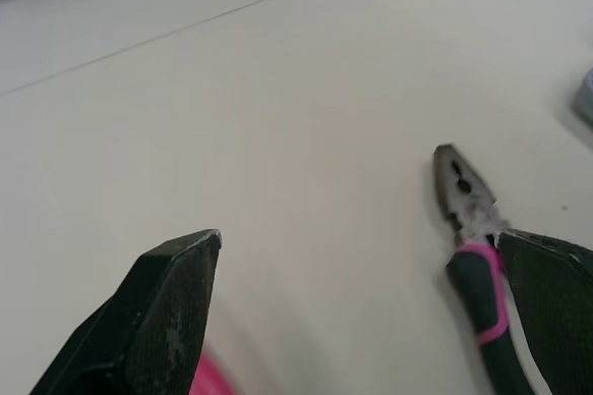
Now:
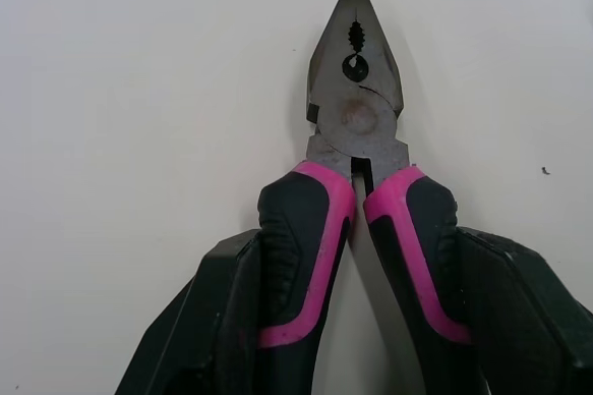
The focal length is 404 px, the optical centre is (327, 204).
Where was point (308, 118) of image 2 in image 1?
[446, 219]
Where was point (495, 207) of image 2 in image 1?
[549, 233]
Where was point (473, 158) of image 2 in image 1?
[525, 210]
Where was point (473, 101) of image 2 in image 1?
[511, 179]
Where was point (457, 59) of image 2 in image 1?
[491, 158]
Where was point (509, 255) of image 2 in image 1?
on the gripper
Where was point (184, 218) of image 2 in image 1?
[403, 290]
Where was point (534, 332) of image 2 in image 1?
on the gripper
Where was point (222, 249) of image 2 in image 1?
on the gripper
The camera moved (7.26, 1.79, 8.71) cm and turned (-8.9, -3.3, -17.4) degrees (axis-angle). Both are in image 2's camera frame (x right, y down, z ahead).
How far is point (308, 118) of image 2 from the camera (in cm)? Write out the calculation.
Same point in image 1: (446, 219)
Lens distortion: small
With the camera's turn undone = (446, 219) rotated by (8.9, 3.3, 17.4) degrees = (471, 196)
Disparity in x = 471 - 308 = 163 px
Pixels from centre = 471 - 327 = 144 px
Depth = (focal length · move right - pixels from centre · move ahead) / disparity = (404 · 7.26 - 144 · 8.71) / 163 = (2933.04 - 1254.24) / 163 = 1678.8 / 163 = 10.3 cm
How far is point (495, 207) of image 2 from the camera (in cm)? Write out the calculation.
Same point in image 1: (549, 233)
Lens distortion: small
With the camera's turn undone = (549, 233) rotated by (8.9, 3.3, 17.4) degrees = (567, 241)
Disparity in x = 567 - 495 = 72 px
Pixels from centre = 567 - 327 = 240 px
Depth = (focal length · move right - pixels from centre · move ahead) / disparity = (404 · 7.26 - 240 · 8.71) / 72 = (2933.04 - 2090.4) / 72 = 842.64 / 72 = 11.7 cm
